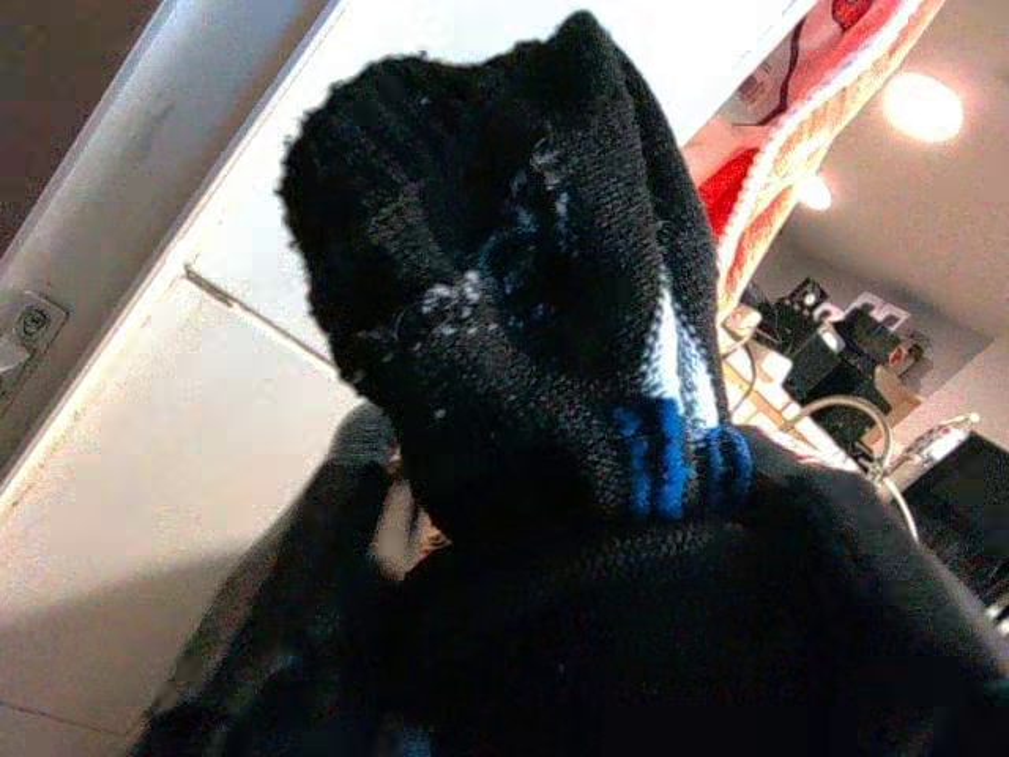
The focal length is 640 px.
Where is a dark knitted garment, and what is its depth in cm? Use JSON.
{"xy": [498, 224], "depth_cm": 6.6}
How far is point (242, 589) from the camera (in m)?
0.063
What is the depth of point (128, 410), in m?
0.303
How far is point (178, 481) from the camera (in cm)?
33.2
